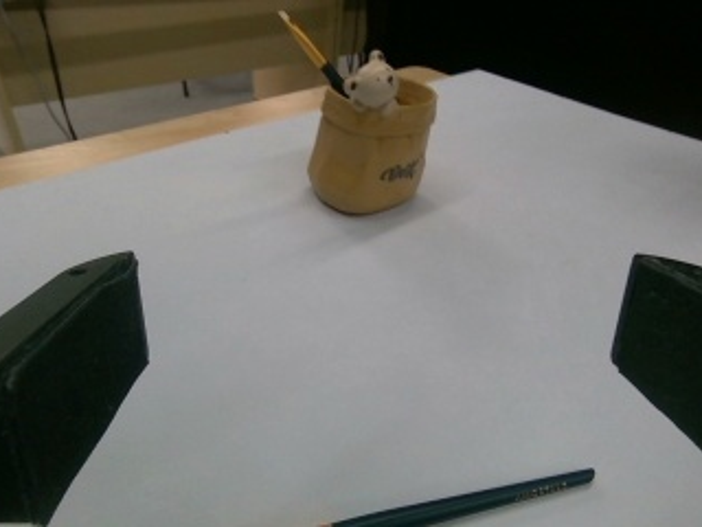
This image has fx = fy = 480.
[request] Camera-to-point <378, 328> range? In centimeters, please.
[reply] 25.4 centimeters
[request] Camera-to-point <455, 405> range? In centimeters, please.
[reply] 22.1 centimeters
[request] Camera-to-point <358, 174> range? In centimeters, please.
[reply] 31.7 centimeters
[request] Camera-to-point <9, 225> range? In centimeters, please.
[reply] 29.2 centimeters
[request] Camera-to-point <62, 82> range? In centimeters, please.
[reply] 133.6 centimeters
